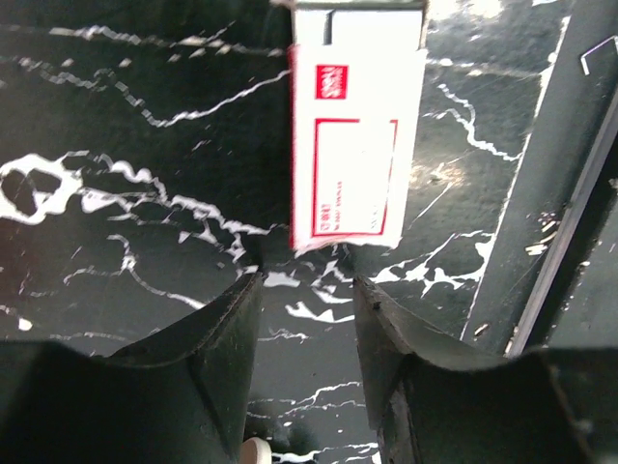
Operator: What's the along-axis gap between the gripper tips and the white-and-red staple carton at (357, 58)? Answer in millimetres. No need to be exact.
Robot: 28mm
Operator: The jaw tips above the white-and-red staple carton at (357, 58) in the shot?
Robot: no
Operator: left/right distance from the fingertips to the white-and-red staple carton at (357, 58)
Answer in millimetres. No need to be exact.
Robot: 15mm right
